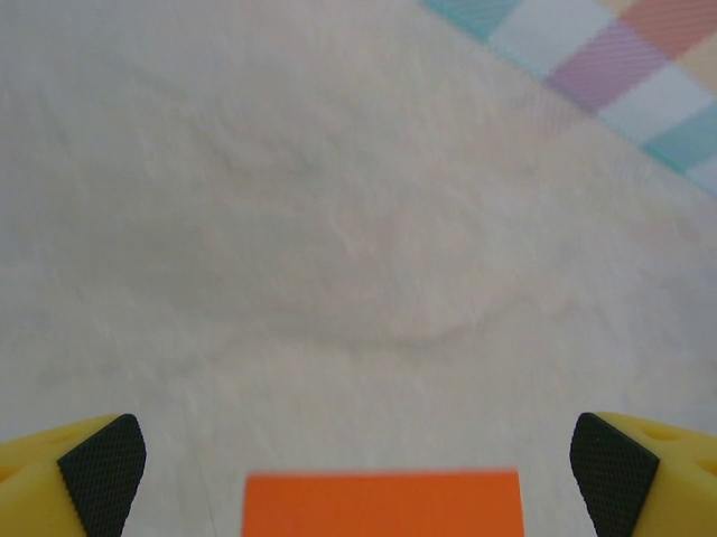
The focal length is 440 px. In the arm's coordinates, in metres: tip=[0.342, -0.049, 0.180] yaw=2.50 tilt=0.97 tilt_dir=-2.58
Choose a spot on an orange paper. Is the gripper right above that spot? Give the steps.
Orange paper: pixel (464, 503)
Spot straight below the gripper: (207, 454)
Offset right in the picture ≈ 0.162 m
Offset up in the picture ≈ -0.029 m
Picture right, in the arm's axes = (cos(yaw), sin(yaw)) = (cos(2.50), sin(2.50)) = (-0.801, 0.598)
Picture up, in the arm's axes = (-sin(yaw), cos(yaw)) = (-0.598, -0.801)
Move = offset right × picture right + offset up × picture up = 0.162 × (-0.801, 0.598) + (-0.029) × (-0.598, -0.801) = (-0.112, 0.120) m
Goal = tip + move = (0.342, -0.049) + (-0.112, 0.120) = (0.230, 0.071) m
Distance to move = √((-0.112)² + 0.120²) = 0.164 m
Lined up (within 0.02 m)? 0.164 ≥ 0.02, so no
